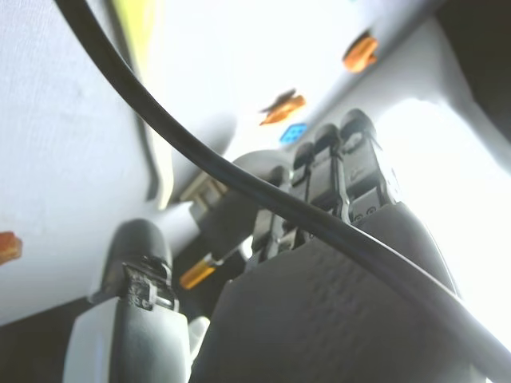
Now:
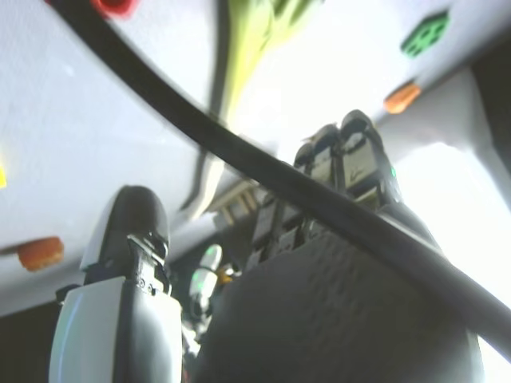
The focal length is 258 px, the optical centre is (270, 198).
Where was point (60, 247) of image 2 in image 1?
[14, 242]
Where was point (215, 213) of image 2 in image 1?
[190, 203]
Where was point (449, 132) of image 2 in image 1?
[422, 88]
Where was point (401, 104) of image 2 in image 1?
[360, 61]
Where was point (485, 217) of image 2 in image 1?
[472, 174]
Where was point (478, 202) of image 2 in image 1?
[463, 158]
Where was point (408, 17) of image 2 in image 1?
out of view
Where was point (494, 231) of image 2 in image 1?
[484, 188]
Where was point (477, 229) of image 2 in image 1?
[466, 188]
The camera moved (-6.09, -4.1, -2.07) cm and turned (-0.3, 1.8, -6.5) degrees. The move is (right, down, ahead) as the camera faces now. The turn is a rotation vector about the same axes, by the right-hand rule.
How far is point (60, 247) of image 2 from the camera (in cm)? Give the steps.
In image 1: (14, 242)
Lens distortion: too large to triangulate
Depth: about 31.0 cm
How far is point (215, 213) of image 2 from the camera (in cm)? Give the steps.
In image 1: (190, 203)
Lens distortion: small
Without the rotation = (190, 203) rotated by (0.3, -1.8, 6.5) degrees = (181, 192)
Shift in x = 181 - 215 = -34 px
Pixels from centre = 181 - 270 = -89 px
Depth = (focal length * move right - pixels from centre * move ahead) / shift = (258 * (-6.09) - (-89) * (-2.07)) / (-34) = (-1571.22 - 184.23) / (-34) = -1755.45 / (-34) = 51.6 cm
